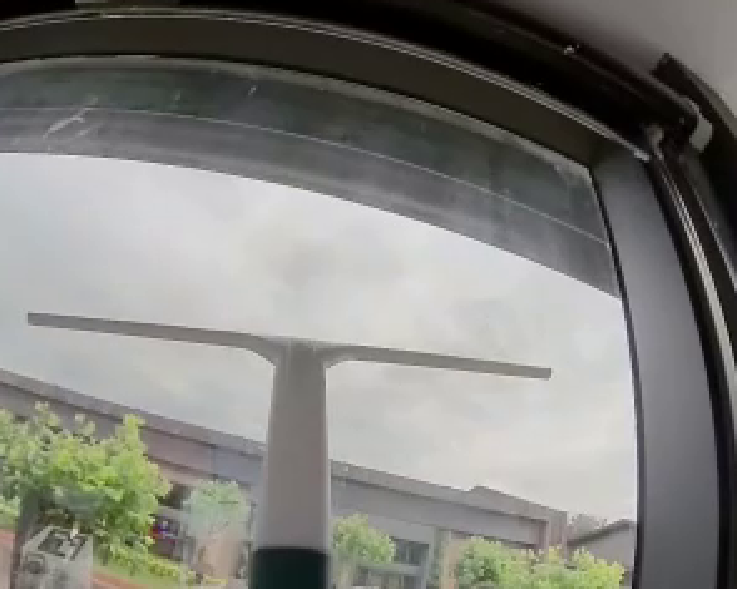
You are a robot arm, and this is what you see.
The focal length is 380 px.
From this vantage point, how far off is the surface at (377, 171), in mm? 290 millimetres
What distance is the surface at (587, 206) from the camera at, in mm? 325 millimetres
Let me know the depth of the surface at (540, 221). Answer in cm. 30.1 centimetres
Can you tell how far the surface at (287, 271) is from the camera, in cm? 23.3 centimetres
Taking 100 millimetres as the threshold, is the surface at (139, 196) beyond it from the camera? Yep
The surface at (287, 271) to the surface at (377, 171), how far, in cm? 11.1 centimetres
